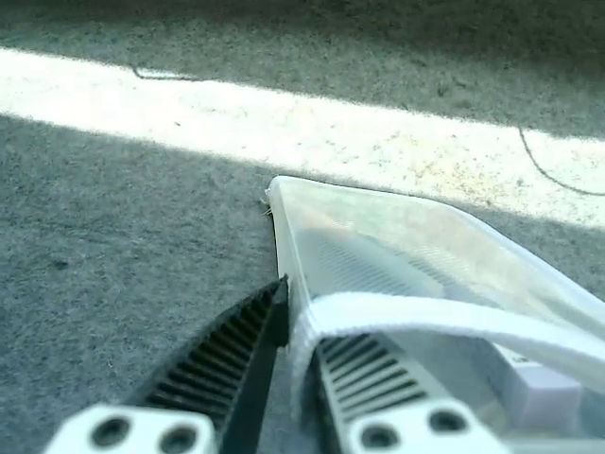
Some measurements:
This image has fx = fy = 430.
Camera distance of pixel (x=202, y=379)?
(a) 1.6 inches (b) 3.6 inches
b

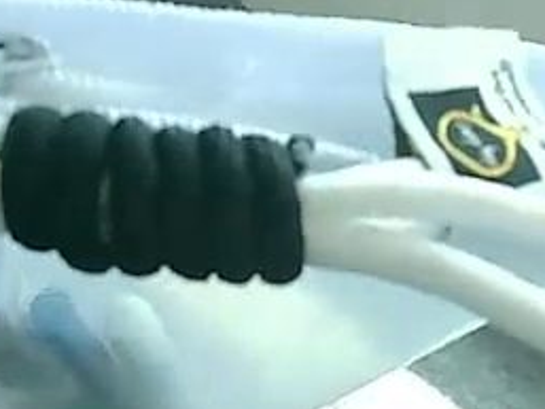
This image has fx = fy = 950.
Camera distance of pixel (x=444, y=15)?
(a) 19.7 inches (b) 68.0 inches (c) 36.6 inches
a

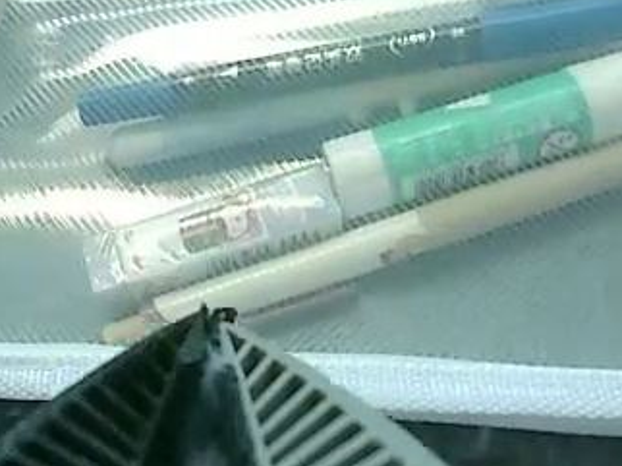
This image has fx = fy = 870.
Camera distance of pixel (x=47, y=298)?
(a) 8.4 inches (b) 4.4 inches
a

